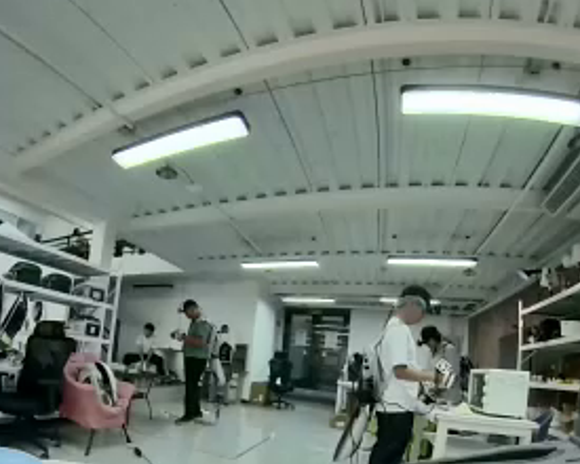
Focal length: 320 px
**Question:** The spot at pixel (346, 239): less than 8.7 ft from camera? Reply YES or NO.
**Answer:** NO

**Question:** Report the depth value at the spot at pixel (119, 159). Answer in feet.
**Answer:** 8 ft

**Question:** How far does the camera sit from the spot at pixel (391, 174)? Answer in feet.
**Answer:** 11 ft

